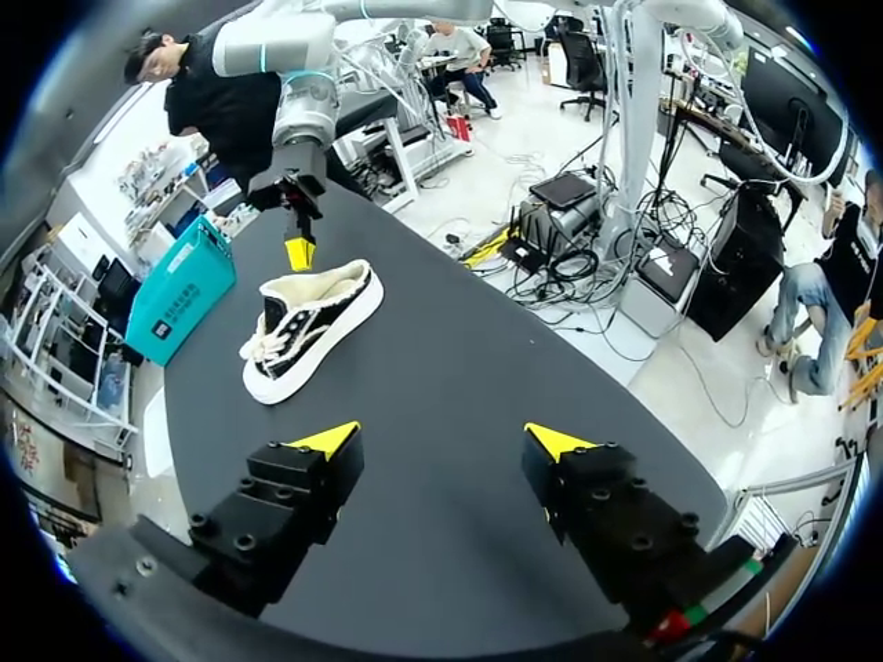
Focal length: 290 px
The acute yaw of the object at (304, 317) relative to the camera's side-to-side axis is 48 deg.
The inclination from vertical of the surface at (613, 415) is 90 deg.
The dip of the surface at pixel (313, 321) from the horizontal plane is 87 deg.
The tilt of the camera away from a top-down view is 31 deg.
